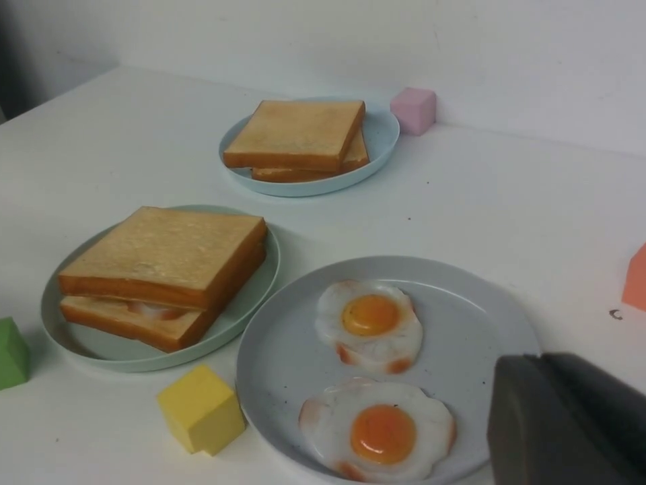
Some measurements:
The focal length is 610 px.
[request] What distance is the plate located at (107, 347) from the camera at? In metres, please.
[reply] 0.443 meters
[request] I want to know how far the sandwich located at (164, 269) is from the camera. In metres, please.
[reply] 0.436 meters
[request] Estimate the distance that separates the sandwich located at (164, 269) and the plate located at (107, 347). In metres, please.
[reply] 0.073 meters
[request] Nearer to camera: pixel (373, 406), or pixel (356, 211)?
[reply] Pixel (373, 406)
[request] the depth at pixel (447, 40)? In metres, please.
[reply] 0.614 meters
